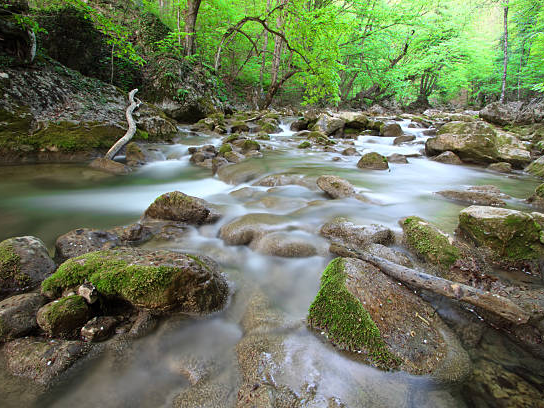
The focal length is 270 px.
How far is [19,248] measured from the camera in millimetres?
2380

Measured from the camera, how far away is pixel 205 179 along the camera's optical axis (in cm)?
661

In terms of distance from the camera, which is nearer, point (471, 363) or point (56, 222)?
point (471, 363)

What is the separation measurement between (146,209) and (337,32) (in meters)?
8.47

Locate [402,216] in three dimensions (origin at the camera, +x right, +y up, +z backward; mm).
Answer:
(2079, -198, -4351)

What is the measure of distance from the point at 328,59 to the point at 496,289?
8983 millimetres

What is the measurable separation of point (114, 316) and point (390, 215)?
4029mm

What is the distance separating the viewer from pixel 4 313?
176 centimetres

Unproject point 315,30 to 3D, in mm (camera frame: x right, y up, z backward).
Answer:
(1355, 5482, -8472)

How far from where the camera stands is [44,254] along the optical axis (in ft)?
8.25

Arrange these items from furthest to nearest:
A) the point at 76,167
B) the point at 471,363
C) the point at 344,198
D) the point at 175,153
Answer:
1. the point at 175,153
2. the point at 76,167
3. the point at 344,198
4. the point at 471,363

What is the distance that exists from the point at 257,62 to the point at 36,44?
17.2 metres

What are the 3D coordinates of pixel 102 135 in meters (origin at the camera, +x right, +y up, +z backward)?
(-4.74, 1.91, -7.25)

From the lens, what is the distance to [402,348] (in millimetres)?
1814

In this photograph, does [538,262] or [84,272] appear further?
[538,262]

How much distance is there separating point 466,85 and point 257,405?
122 ft

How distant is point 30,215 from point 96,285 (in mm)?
3027

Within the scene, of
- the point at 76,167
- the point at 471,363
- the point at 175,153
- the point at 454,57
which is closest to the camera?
the point at 471,363

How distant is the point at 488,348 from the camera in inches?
76.1

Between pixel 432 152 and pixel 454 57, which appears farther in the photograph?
pixel 454 57

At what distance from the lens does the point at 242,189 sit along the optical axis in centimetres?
539

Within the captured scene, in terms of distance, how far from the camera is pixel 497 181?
6.91m

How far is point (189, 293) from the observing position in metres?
2.12
